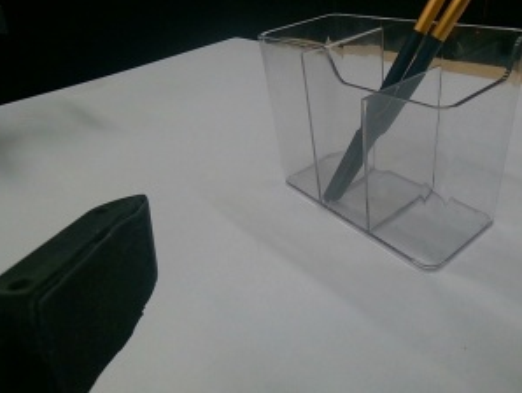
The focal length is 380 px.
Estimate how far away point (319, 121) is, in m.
0.204
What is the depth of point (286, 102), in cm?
22.4
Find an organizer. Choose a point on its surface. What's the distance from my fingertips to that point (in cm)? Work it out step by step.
Where the fingertips would meet: pixel (336, 204), depth ~ 11.2 cm
Organizer: pixel (419, 200), depth ~ 16.9 cm
Ahead = object depth - fingertip depth = 16.9 - 11.2 = 5.7 cm
Right of the fingertips ~ 4.2 cm
Down from the fingertips ~ 0.2 cm
Straight-line distance = sqrt(ahead**2 + right**2 + down**2) = sqrt(5.7**2 + 4.2**2 + 0.2**2) = 7.1 cm
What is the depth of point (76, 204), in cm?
28.2
